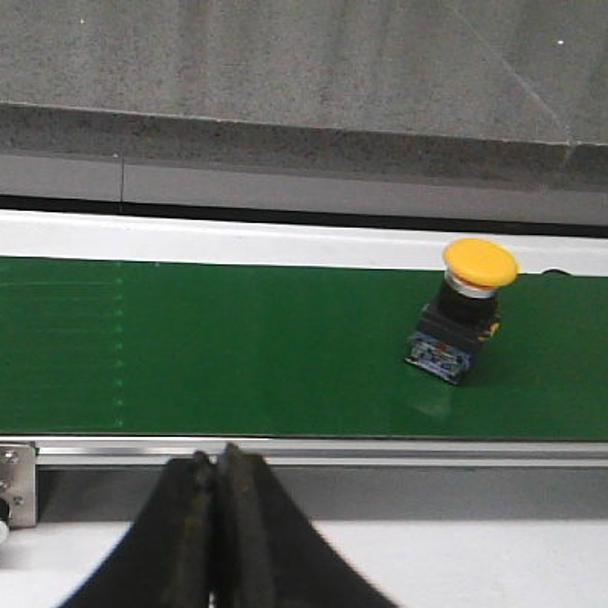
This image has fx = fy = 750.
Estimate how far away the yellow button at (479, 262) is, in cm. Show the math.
Physical size ≈ 3.7 cm
Opposite edges: (444, 250), (515, 274)
Size in the image = sqrt((515 - 444)^2 + (274 - 250)^2) = 75 px
Depth = focal length * physical size / size in the image = 750 * 3.7 / 75 = 37.0 cm
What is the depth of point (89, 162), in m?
0.618
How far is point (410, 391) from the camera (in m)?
0.416
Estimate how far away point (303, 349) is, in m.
0.434
